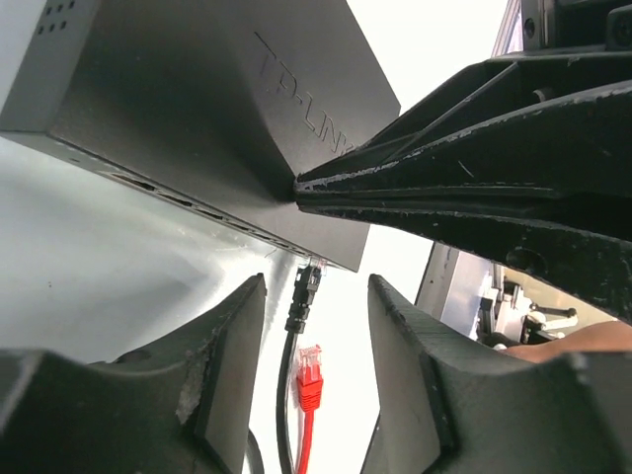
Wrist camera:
Judging by eye, pixel [335, 271] is 25 centimeters from the camera.
Measured from the camera, pixel [33, 97] is 8 centimeters away.
The photo places pixel [585, 34] at a depth of 12 centimeters.
The depth of pixel [254, 94] is 12 centimeters.
The camera is separated from pixel [578, 103] by 8 centimeters.
The z-distance from the camera to pixel [367, 385] is 33 centimeters.
The real-world distance between pixel [585, 34] and pixel [254, 94] is approximately 10 centimeters.
